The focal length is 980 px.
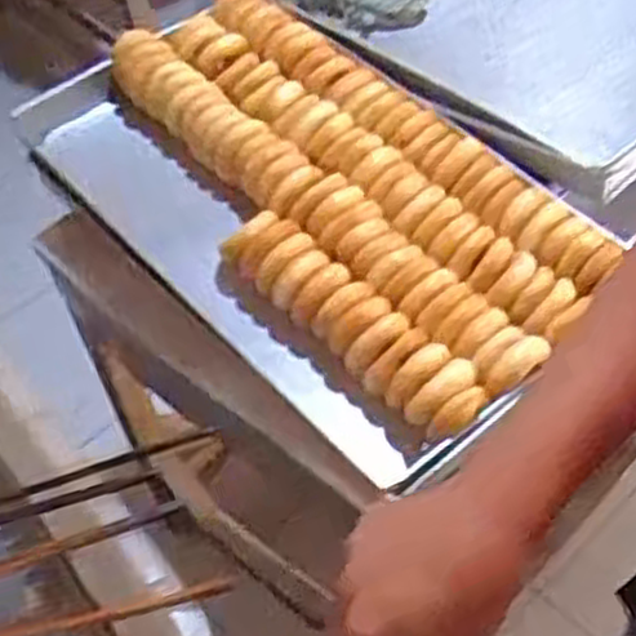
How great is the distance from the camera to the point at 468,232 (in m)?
0.994

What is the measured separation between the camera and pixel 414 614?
1.664ft

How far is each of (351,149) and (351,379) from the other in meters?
0.282

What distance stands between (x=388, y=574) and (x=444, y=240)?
52.9cm

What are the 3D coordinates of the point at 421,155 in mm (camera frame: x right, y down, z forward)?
(113, -178, 1062)

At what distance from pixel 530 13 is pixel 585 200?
14.35 inches

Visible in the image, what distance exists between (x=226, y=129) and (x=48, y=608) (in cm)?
53.4

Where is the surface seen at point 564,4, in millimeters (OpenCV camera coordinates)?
(322, -410, 1265)

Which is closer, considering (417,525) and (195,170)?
(417,525)

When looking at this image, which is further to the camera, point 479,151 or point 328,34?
point 328,34

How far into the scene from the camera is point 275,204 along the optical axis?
1015 mm

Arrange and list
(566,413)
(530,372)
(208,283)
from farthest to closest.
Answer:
1. (208,283)
2. (530,372)
3. (566,413)

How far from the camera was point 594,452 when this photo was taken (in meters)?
0.517

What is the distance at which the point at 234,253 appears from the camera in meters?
1.015

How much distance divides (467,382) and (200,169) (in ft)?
1.386

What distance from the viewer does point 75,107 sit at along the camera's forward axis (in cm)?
120.4

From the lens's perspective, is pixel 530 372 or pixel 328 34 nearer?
pixel 530 372

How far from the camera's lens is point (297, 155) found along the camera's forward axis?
105.9cm

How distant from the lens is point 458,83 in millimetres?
1162

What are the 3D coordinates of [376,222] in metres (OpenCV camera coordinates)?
(0.060, -0.098, 1.001)

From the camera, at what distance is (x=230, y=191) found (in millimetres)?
1089

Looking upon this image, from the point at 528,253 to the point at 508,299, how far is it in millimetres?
60

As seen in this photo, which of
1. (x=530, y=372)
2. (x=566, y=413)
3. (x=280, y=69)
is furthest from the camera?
(x=280, y=69)
